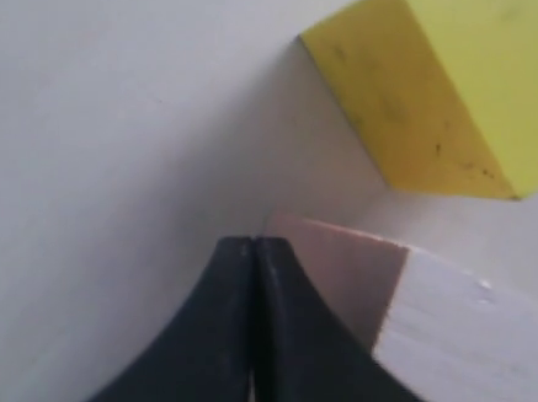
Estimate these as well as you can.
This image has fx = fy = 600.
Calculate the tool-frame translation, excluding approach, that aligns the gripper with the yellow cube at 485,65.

It's 5.3 cm to the right and 3.4 cm up.

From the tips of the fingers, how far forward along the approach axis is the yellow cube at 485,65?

Something like 3.8 cm.

